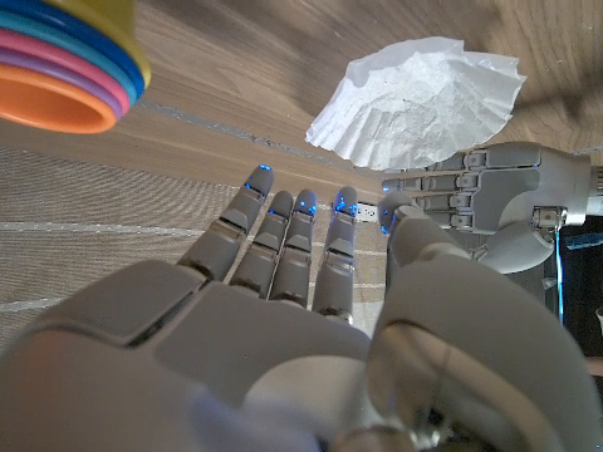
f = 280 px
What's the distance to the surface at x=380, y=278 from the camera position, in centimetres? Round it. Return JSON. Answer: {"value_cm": 100}
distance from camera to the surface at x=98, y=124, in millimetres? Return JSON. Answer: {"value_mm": 159}
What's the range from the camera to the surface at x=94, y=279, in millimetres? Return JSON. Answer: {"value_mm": 475}
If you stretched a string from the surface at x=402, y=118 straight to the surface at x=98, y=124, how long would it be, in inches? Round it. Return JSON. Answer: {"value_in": 9}
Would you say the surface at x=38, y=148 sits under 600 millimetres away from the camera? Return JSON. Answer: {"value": true}
